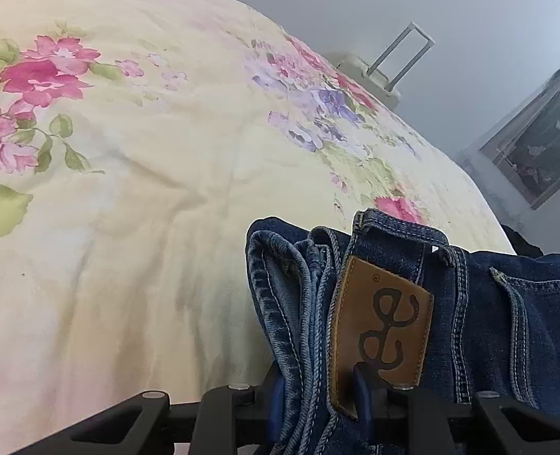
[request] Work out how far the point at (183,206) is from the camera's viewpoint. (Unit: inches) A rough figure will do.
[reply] 11 in
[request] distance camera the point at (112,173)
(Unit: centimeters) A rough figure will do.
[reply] 25 cm
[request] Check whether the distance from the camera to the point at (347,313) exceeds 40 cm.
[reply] no
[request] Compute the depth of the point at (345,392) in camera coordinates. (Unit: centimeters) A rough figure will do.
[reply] 13 cm
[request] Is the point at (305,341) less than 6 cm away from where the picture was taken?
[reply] no
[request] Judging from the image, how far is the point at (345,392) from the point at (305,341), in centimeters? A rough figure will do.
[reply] 2 cm
